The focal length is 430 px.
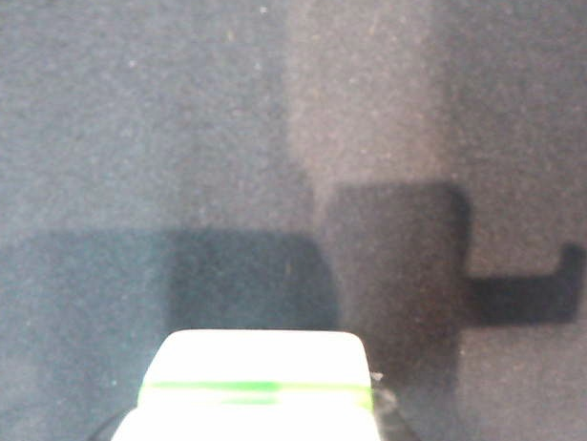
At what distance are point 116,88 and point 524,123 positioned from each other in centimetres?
8.0

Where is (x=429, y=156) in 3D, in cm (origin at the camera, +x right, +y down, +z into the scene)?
(2.8, -1.3, 8.8)

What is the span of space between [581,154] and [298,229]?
61 millimetres

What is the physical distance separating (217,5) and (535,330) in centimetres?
9.7

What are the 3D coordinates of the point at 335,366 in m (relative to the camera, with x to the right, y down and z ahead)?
(0.008, 0.027, 0.079)

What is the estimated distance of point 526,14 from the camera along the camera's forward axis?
0.08 metres

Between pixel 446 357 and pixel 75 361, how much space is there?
0.277 feet

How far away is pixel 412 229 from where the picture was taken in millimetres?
92

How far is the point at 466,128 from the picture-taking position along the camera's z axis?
0.09 meters

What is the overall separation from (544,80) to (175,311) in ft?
0.29

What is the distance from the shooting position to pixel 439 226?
92 millimetres

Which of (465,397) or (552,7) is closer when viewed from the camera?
(552,7)

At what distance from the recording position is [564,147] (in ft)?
0.29

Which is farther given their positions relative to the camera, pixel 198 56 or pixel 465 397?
pixel 465 397

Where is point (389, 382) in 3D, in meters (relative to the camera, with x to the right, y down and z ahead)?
(0.023, 0.038, 0.102)

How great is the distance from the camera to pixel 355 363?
8.0cm

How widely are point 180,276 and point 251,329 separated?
0.77 inches

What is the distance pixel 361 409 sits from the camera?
7.3 centimetres

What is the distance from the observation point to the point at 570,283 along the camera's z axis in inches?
3.80

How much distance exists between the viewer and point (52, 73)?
3.23 inches
